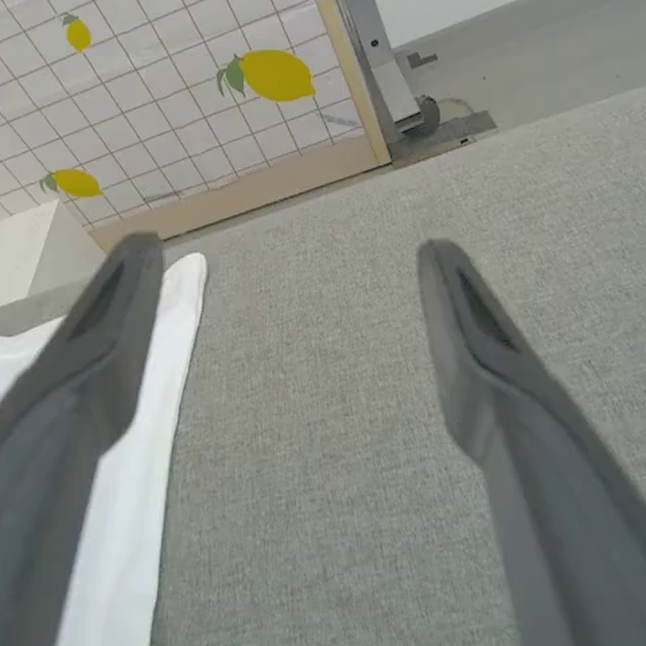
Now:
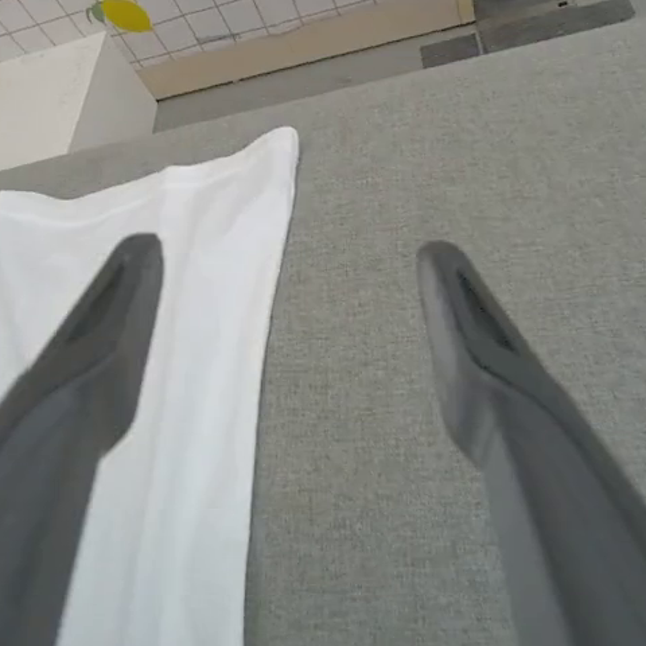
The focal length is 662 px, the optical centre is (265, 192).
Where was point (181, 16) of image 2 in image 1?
[127, 180]
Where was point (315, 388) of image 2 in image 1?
[215, 462]
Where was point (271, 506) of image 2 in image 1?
[177, 566]
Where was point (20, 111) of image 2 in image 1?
out of view
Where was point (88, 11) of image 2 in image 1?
[41, 182]
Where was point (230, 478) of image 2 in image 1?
[143, 547]
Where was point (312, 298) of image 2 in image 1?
[214, 388]
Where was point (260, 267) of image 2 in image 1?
[172, 369]
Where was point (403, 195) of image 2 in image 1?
[287, 297]
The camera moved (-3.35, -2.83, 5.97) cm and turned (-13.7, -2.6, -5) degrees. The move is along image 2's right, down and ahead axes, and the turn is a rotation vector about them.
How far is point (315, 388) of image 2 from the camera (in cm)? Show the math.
Same point in image 1: (215, 462)
Lens distortion: small
Corrected for the turn = (215, 462) rotated by (13.7, 2.6, 5) degrees = (232, 287)
Shift in y = 287 - 388 = -101 px
Pixels from centre = 287 - 192 = 95 px
Depth = (focal length × move down - pixels from centre × move ahead) / shift = (662 × (-2.83) - 95 × 5.97) / (-101) = (-1873.46 - 567.15) / (-101) = -2440.61 / (-101) = 24.2 cm
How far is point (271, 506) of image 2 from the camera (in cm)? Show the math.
Same point in image 1: (177, 566)
Lens distortion: small
Corrected for the turn = (177, 566) rotated by (13.7, 2.6, 5) degrees = (192, 371)
Shift in y = 371 - 506 = -135 px
Pixels from centre = 371 - 192 = 179 px
Depth = (focal length × move down - pixels from centre × move ahead) / shift = (662 × (-2.83) - 179 × 5.97) / (-135) = (-1873.46 - 1068.63) / (-135) = -2942.09 / (-135) = 21.8 cm
